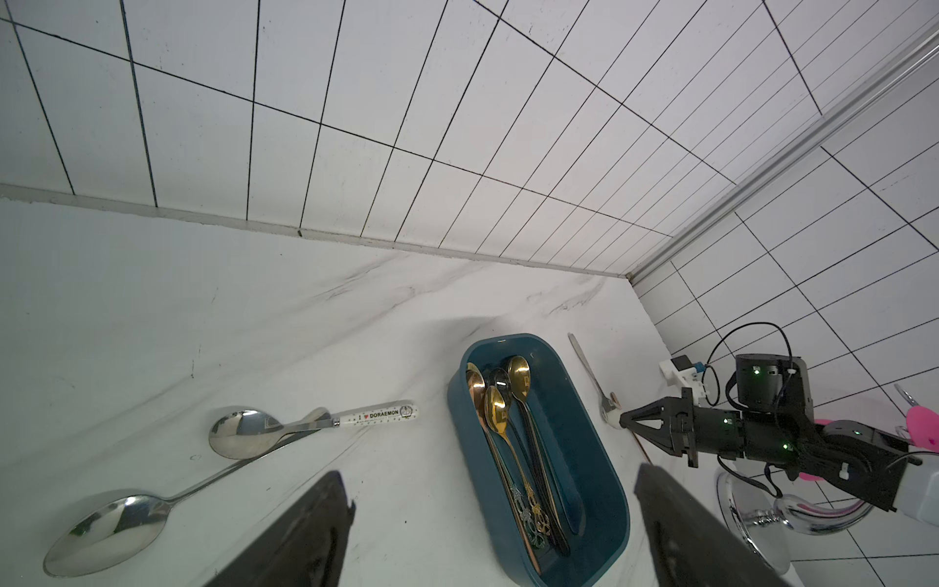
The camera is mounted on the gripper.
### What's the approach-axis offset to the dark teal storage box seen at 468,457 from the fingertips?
187 millimeters.

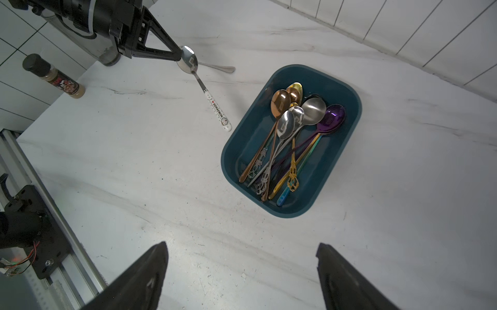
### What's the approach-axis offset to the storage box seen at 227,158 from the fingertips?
211 millimeters.

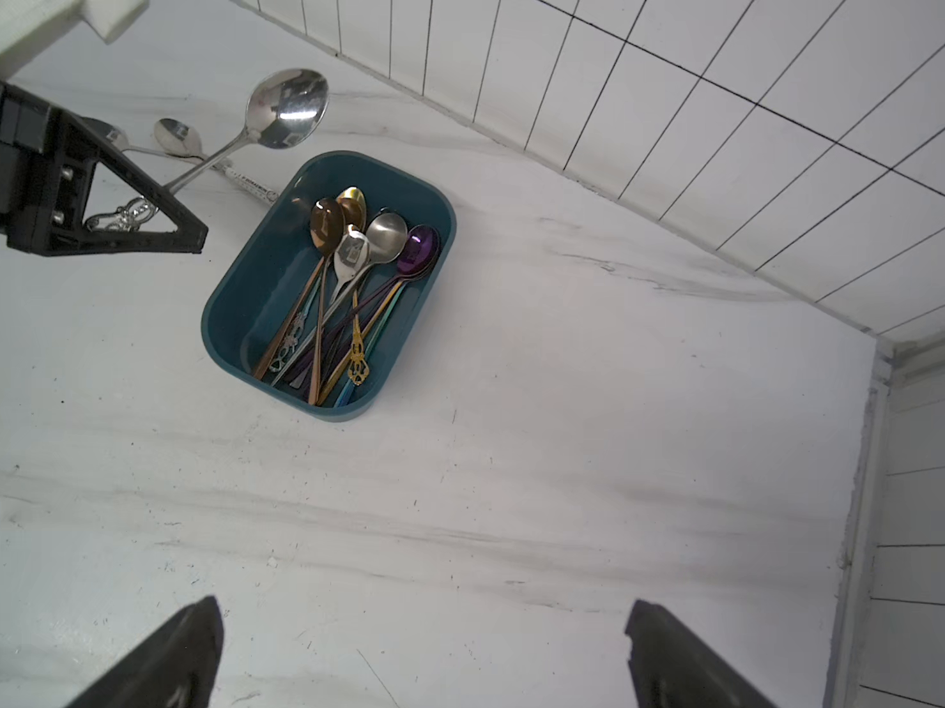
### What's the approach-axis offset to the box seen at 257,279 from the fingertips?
342 millimeters.

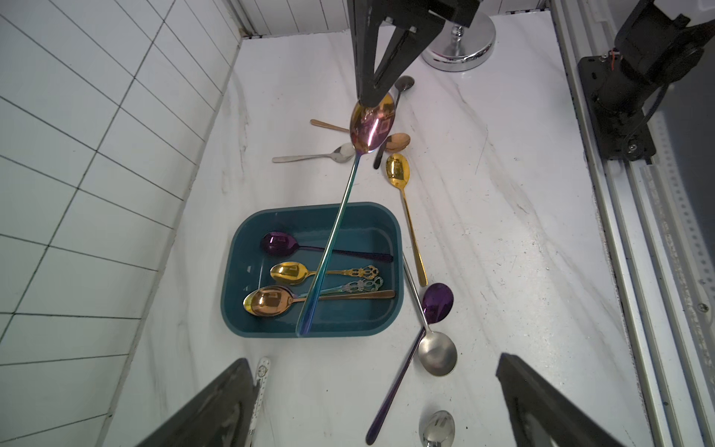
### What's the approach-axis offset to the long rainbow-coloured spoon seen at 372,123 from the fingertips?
139 millimeters.

